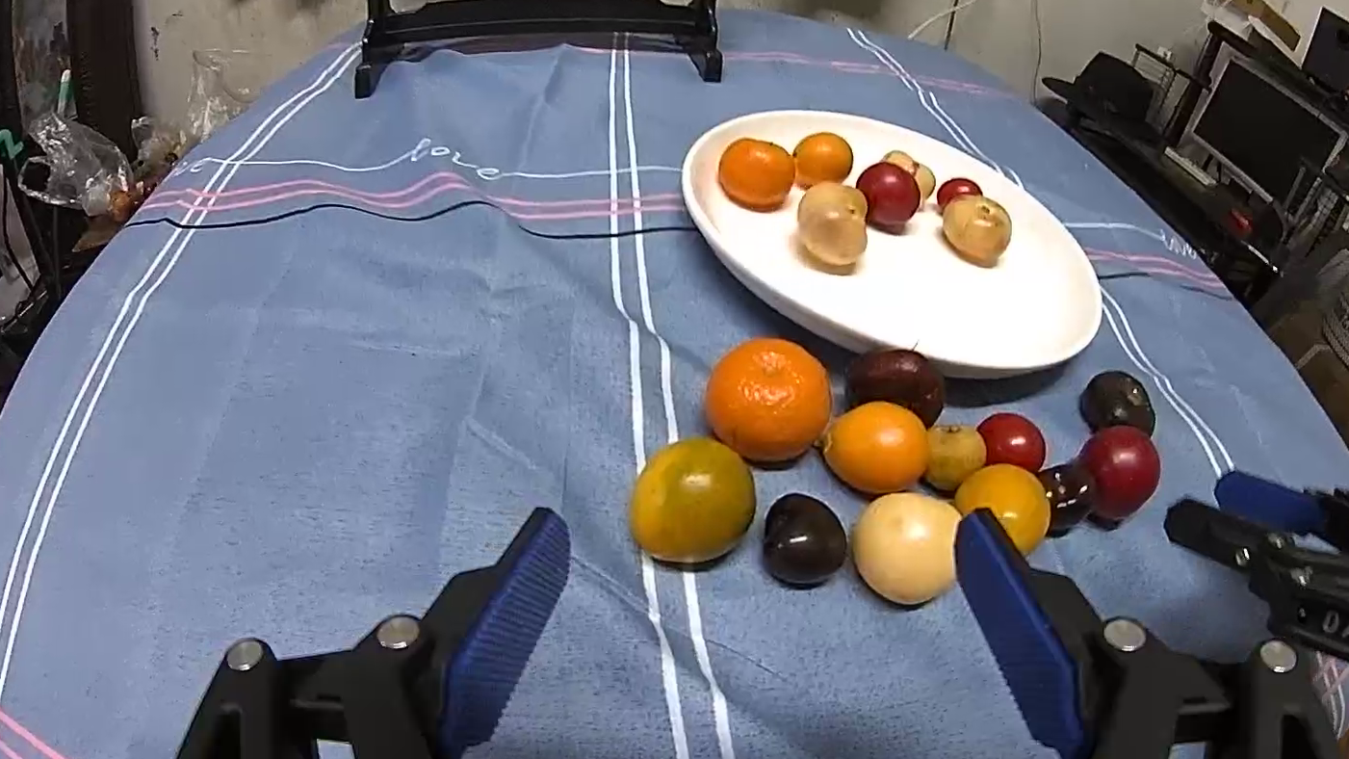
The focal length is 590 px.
Operator: After rotating the image 180 degrees, does the red apple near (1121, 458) appear to the left of the tan round fruit near (906, 533)?
A. no
B. yes
Robot: B
Operator: After flipping this image so top swaps with bottom, is the white plate near (1029, 311) on the left or right?
A. left
B. right
Robot: B
Operator: Suppose the picture is spun 180°: on which side of the tan round fruit near (906, 533) does the red apple land, left or right?
A. left
B. right
Robot: A
Operator: Which side of the frame, left or right, holds the white plate near (1029, 311)?
A. left
B. right
Robot: B
